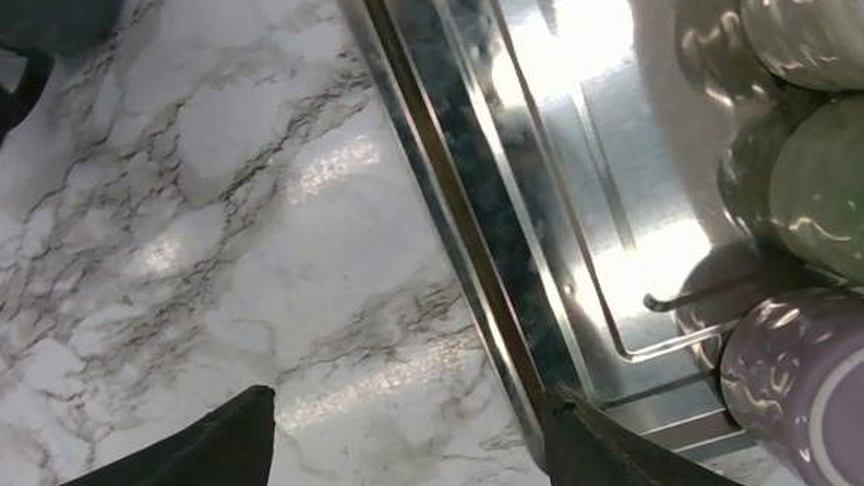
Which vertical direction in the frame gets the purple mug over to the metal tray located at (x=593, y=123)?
Up
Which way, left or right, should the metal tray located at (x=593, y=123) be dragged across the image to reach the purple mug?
Right
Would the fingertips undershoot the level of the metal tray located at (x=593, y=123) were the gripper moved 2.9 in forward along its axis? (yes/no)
Yes
